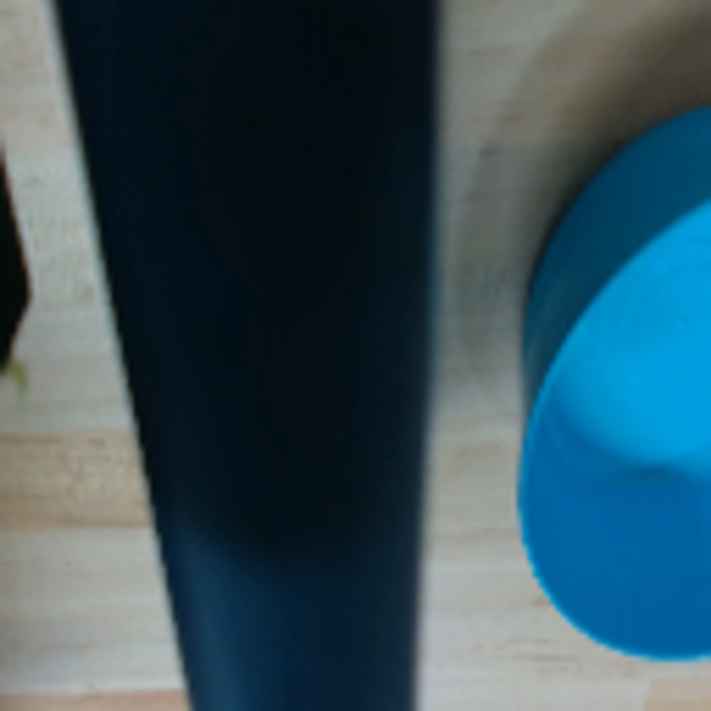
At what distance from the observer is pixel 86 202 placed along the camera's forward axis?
0.621ft

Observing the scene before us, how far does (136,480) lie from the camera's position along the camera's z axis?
237 mm

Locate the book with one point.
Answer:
(263,347)
